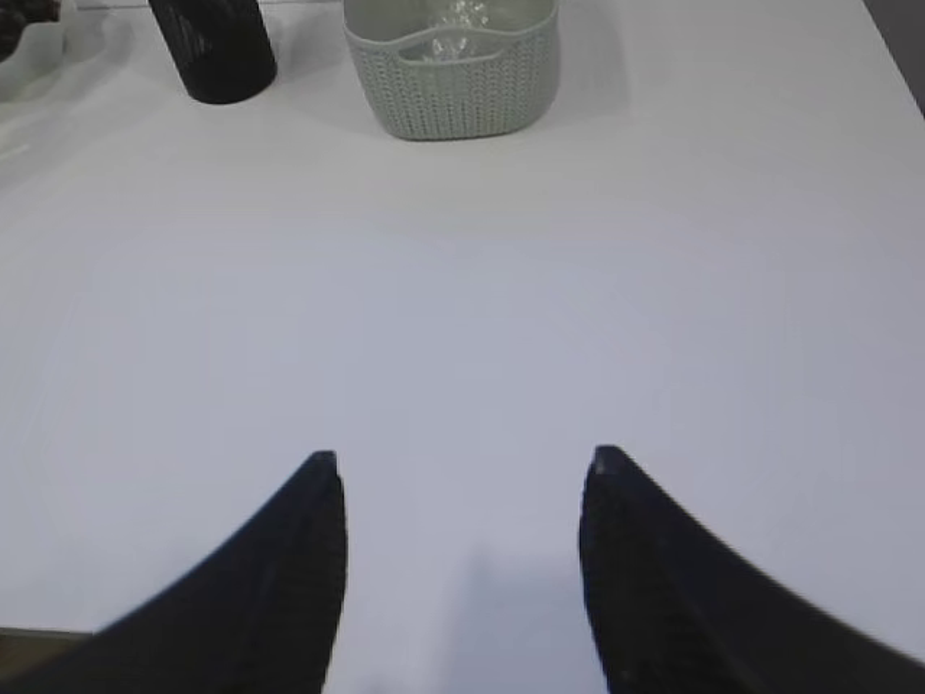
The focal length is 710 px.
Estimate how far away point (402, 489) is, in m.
0.374
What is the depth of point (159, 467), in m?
0.392
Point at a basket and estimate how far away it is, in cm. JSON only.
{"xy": [451, 74], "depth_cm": 48.1}
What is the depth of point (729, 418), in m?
0.385
